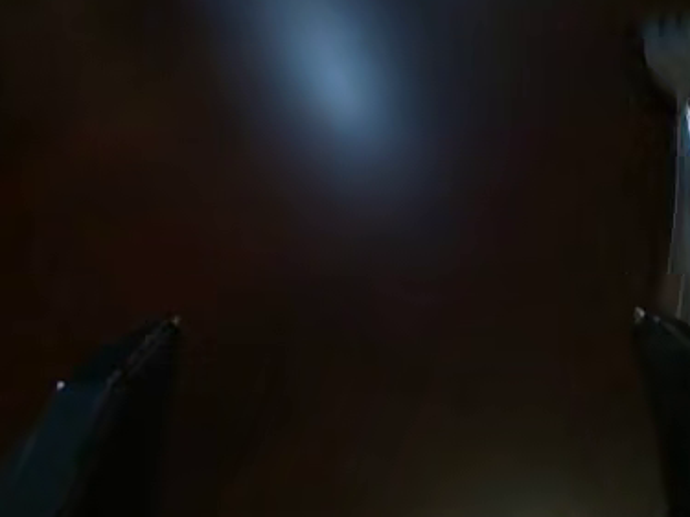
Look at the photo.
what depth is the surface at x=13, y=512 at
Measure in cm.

6.9

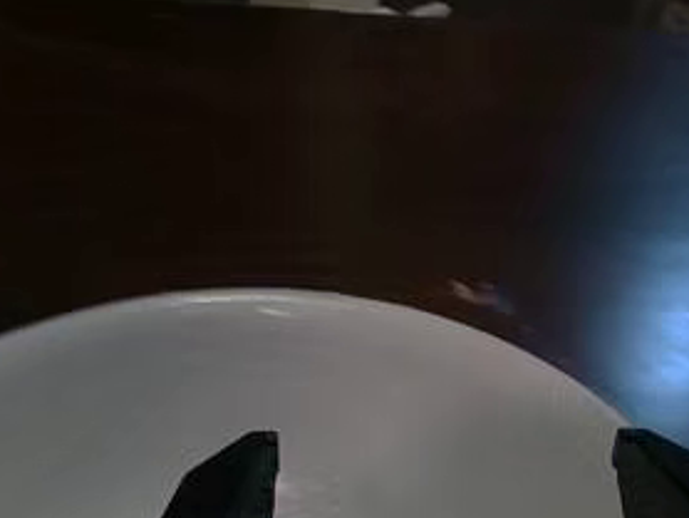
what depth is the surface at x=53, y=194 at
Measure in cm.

32.7

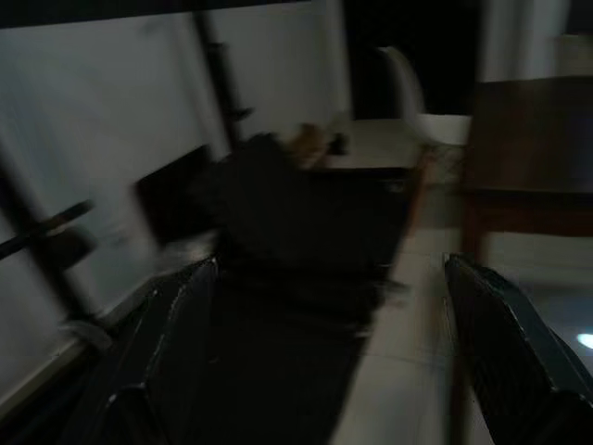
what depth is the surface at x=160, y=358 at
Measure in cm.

7.1

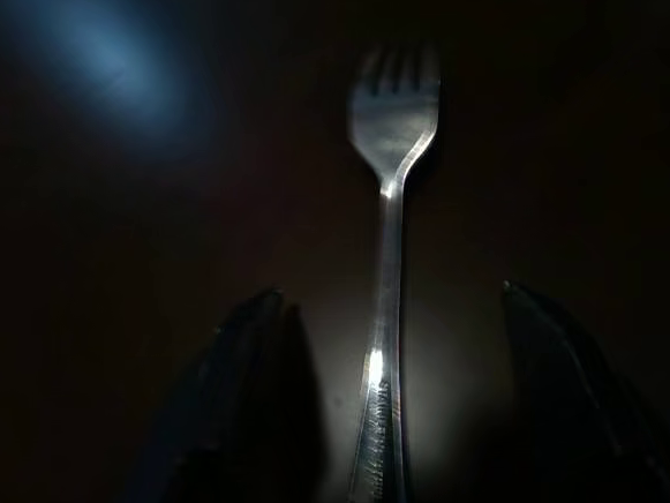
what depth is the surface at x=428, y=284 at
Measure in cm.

10.9

